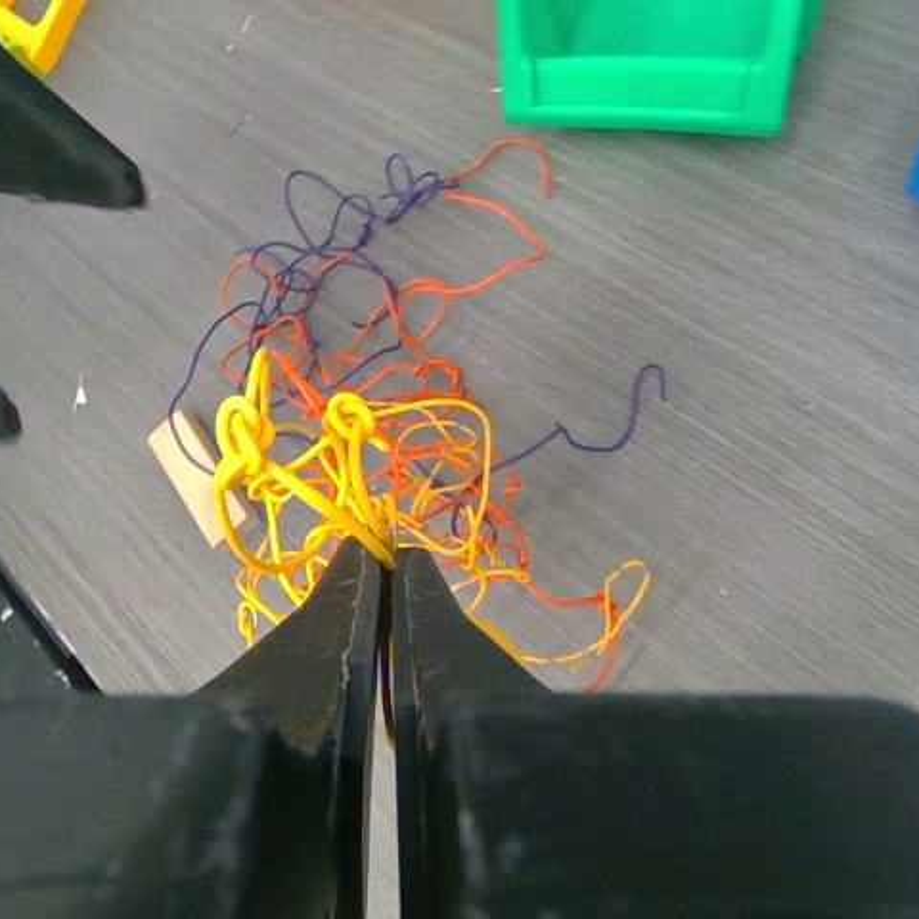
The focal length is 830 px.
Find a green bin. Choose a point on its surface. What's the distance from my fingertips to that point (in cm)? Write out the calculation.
Where the fingertips would meet: pixel (385, 556), depth ≈ 14.9 cm
Green bin: pixel (644, 66), depth ≈ 34.2 cm
Forward = object depth - fingertip depth = 34.2 - 14.9 = 19.3 cm
Right of the fingertips ≈ 10.3 cm
Down from the fingertips ≈ -18.1 cm
Distance = √(forward² + right² + down²) = √(19.3² + 10.3² + (-18.1)²) = 28.4 cm
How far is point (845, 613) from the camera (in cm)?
31.0
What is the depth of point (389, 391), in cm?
40.3
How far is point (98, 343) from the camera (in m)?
0.483
